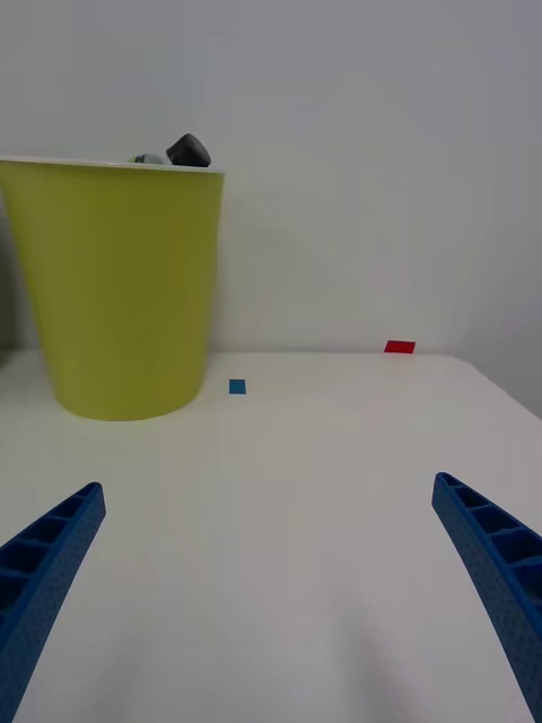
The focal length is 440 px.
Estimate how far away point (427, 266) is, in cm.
59.3
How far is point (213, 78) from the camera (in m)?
0.462
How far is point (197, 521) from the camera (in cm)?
31.5
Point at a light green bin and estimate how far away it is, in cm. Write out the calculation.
Position in the image: (121, 287)
Edge pixels: (28, 286), (212, 297)
Size in pixels = √((212 − 28)² + (297 − 286)²) = 184 px
Physical size ≈ 16.6 cm
Depth = focal length × physical size / size in pixels = 440 × 16.6 / 184 = 39.7 cm
